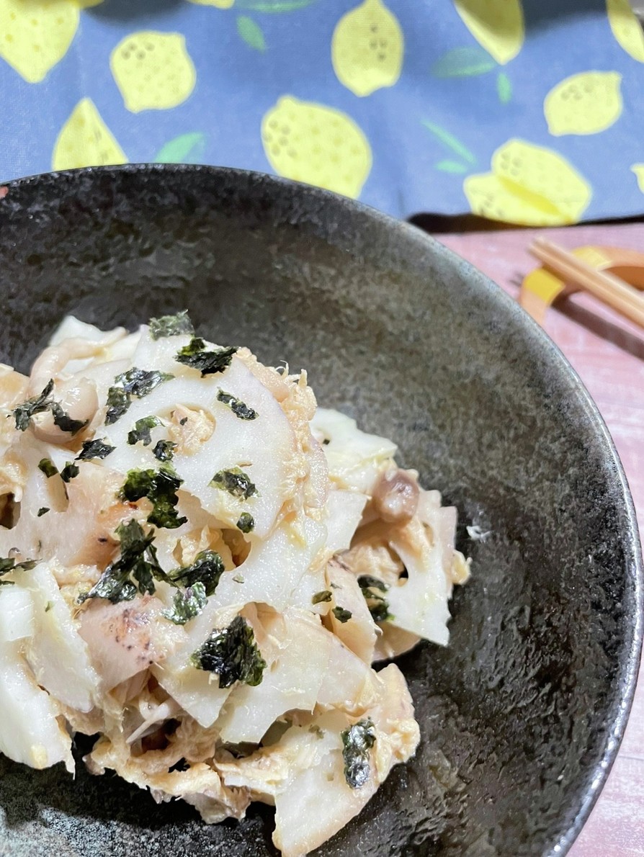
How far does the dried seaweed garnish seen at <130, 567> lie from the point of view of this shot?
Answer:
About 23.6 cm.
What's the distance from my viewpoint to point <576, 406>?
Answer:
About 26.7 cm.
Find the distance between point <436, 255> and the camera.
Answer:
About 29.2 cm.
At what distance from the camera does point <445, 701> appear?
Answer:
About 26.3 cm.
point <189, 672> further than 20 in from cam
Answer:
No.
